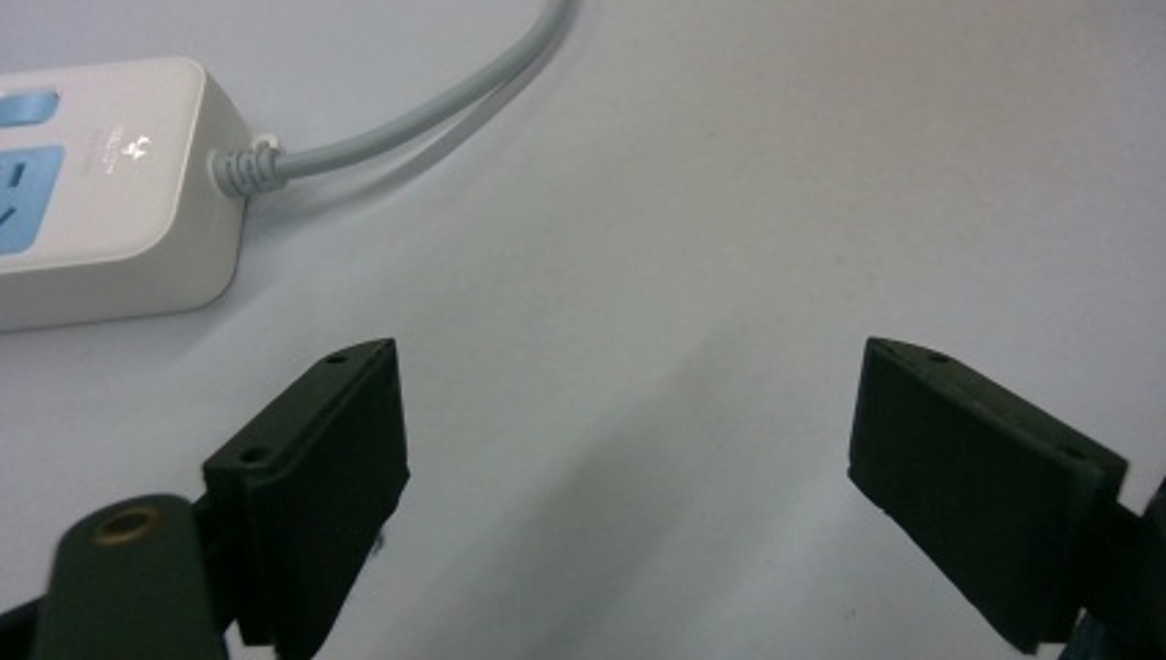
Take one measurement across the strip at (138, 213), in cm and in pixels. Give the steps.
Physical size ≈ 7.4 cm
Edges: (138, 61), (138, 314)
Size in the image = 314 - 61 = 253 px
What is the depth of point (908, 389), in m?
0.08
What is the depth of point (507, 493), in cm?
14.8
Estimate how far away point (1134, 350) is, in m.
0.16
